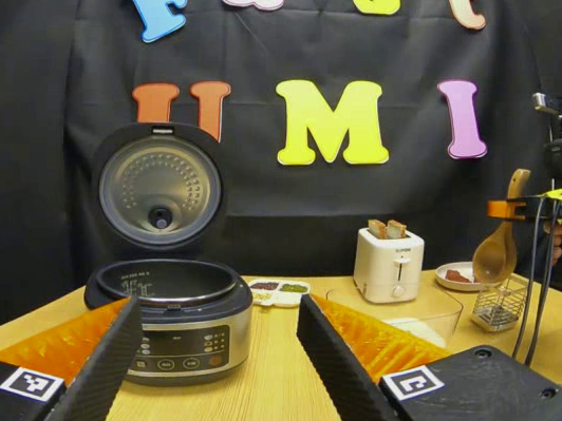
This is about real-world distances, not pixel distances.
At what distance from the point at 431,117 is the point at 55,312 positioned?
1182 mm

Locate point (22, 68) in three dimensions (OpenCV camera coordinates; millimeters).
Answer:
(-806, -480, 733)

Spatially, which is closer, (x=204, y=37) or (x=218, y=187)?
(x=218, y=187)

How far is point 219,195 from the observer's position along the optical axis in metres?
0.523

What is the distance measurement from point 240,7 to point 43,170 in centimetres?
93.7

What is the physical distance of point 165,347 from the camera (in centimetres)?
33.5

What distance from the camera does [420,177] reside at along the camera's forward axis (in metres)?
0.995

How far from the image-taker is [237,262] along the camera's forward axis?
3.282ft

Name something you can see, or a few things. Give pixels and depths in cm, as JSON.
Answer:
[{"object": "rice cooker", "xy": [180, 305], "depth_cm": 36.1}]

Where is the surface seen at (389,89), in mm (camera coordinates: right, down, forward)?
(371, -435, 1006)

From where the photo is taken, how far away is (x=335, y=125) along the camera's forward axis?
99.7 centimetres

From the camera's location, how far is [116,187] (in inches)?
18.96

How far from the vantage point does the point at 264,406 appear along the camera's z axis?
0.349 meters

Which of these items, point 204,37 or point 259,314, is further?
point 204,37

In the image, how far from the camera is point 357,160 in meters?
0.998

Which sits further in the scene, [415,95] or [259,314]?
[415,95]

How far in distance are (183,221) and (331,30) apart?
91.4 centimetres

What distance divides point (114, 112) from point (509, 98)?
142.4cm
